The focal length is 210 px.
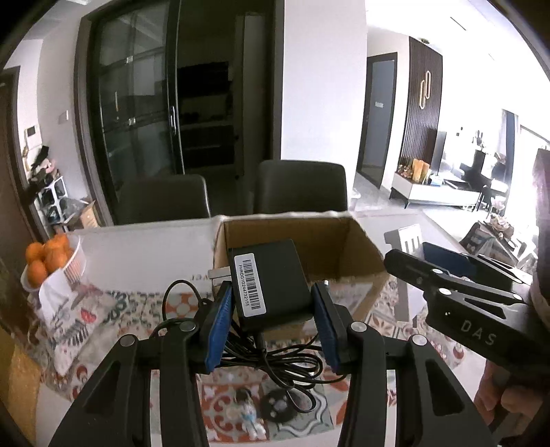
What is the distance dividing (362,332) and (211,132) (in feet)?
10.467

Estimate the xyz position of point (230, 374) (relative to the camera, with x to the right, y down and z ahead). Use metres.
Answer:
(-0.066, 0.218, 0.272)

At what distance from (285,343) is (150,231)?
51.5cm

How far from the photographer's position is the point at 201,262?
1.577ft

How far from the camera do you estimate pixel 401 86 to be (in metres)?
1.825

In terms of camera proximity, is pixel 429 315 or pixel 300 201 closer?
pixel 429 315

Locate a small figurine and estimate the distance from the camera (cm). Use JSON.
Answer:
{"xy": [248, 414], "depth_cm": 20.1}

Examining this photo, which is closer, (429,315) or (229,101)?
(429,315)

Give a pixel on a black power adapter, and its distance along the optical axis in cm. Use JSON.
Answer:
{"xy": [270, 282], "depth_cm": 11.4}

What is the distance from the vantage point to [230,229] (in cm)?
35.2

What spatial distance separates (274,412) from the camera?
0.673 ft

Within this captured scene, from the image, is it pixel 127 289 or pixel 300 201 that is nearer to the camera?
pixel 127 289

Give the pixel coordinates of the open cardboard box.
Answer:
(299, 246)

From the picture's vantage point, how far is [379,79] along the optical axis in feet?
8.025

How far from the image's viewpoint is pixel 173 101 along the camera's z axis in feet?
3.641

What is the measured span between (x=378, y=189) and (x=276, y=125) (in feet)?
7.254

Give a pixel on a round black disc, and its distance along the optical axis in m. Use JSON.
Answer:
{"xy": [278, 406], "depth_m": 0.213}

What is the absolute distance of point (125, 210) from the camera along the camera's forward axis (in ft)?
2.114

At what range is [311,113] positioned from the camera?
4.014ft

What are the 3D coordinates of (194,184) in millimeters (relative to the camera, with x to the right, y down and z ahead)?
(-258, -162, 652)

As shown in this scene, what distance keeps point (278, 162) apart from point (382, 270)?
25.31 inches
